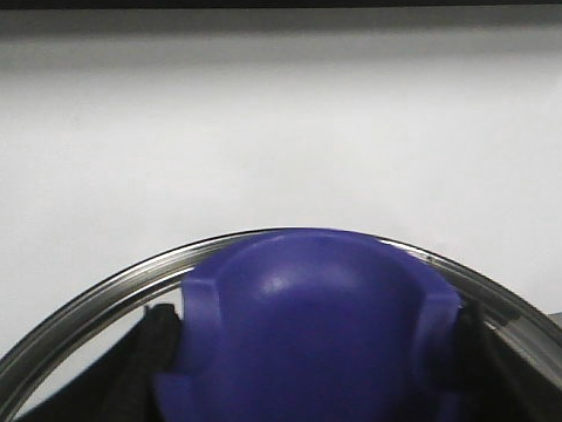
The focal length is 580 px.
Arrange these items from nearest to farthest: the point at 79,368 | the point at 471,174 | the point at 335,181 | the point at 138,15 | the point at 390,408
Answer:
1. the point at 79,368
2. the point at 390,408
3. the point at 138,15
4. the point at 335,181
5. the point at 471,174

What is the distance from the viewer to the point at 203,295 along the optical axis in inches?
4.56

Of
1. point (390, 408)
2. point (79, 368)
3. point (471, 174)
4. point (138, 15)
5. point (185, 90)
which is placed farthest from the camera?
point (471, 174)

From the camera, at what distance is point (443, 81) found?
40.9 cm

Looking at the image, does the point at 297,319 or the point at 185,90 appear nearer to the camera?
the point at 297,319

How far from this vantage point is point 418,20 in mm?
383

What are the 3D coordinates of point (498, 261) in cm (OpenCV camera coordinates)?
(19.0, 4.5, 49.9)

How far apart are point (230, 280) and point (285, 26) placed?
27.4cm

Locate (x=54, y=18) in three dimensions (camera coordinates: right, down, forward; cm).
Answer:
(-12.5, -10.7, 32.6)

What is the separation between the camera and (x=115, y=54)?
34.3cm

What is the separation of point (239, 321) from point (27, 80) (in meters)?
0.273

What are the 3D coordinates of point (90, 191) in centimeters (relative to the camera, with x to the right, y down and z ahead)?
(-12.1, -1.3, 37.7)

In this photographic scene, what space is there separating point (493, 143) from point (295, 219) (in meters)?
0.167

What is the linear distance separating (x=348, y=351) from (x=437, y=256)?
0.076m

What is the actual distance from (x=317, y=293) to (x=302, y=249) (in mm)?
10

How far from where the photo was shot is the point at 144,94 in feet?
1.174

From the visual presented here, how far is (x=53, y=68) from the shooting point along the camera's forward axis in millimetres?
337

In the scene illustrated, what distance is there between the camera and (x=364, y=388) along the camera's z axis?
0.115 m

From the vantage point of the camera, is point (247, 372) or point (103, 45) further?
point (103, 45)

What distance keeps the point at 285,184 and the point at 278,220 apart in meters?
0.029

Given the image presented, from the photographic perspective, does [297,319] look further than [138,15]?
No

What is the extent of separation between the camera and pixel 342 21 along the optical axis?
37.0cm

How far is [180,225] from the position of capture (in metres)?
0.405
